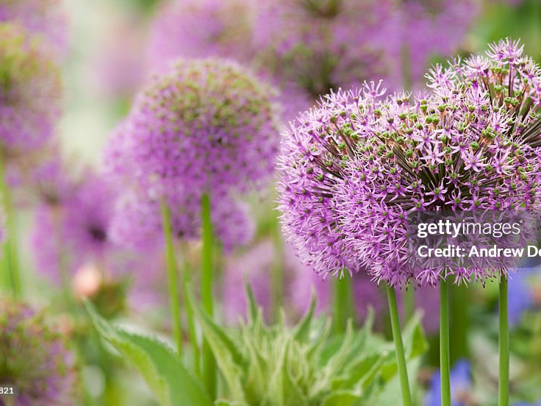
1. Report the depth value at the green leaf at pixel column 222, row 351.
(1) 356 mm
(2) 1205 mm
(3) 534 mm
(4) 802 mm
(4)
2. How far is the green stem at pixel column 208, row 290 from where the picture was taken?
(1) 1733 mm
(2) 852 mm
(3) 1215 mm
(2)
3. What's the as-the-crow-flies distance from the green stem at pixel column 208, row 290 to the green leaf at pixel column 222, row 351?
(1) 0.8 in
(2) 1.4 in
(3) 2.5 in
(3)
